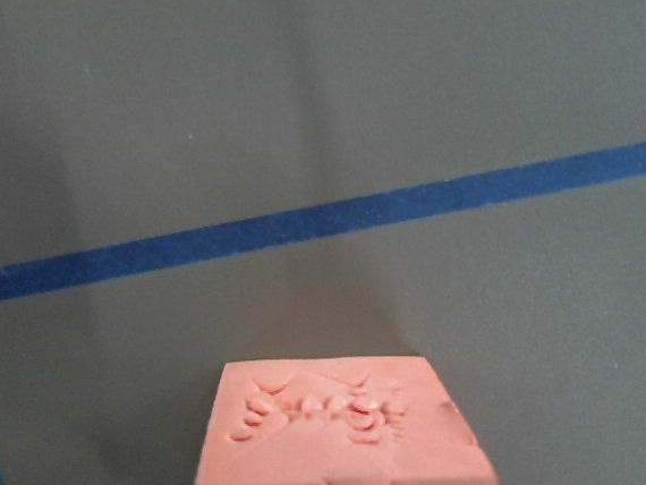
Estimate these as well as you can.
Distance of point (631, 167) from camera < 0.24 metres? Yes
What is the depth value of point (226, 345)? Depth: 159 millimetres.
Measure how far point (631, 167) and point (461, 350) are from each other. Best guess: 75 millimetres.
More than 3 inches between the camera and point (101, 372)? Yes
